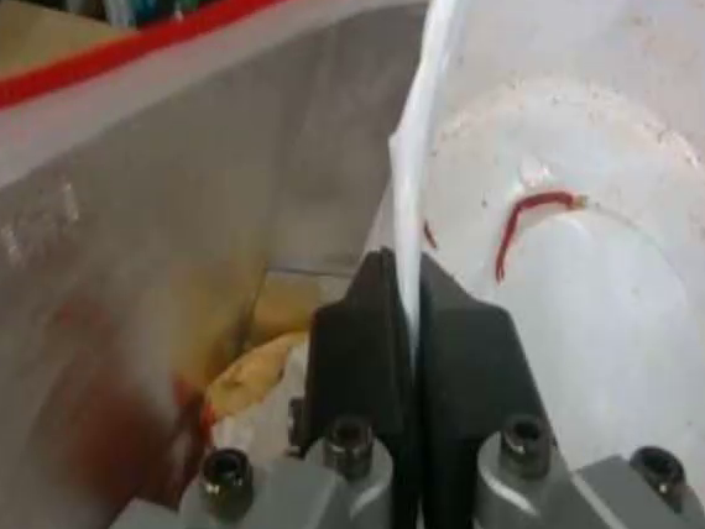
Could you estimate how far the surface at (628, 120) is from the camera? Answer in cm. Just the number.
21.6

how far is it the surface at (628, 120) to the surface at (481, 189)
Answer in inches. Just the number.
2.4

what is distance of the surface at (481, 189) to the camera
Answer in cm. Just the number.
20.3

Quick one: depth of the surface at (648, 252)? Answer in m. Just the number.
0.211

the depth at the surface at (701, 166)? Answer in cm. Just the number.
21.8

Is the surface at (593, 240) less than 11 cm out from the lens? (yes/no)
No.

